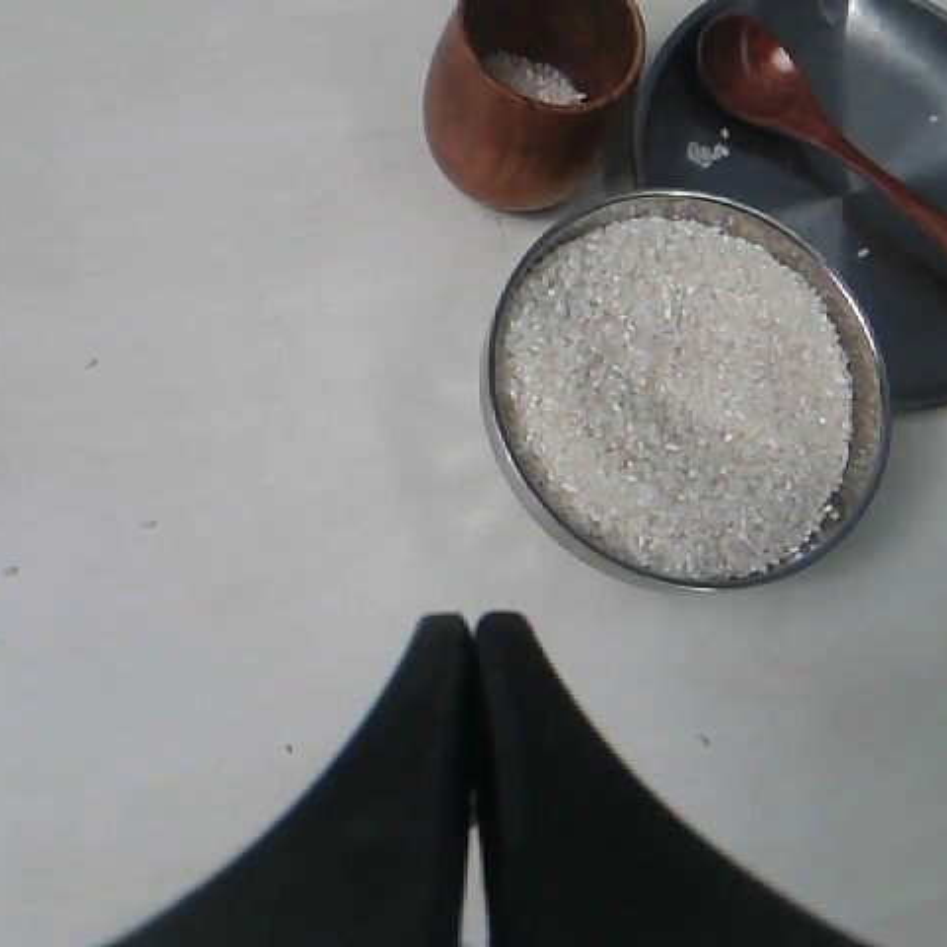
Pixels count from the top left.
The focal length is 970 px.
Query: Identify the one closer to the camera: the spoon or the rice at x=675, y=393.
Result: rice
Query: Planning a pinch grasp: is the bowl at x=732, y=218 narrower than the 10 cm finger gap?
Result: nope
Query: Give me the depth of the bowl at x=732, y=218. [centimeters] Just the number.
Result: 34.3
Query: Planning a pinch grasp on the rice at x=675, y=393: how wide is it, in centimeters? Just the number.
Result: 12.4
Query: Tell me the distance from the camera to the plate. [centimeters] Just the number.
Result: 44.4
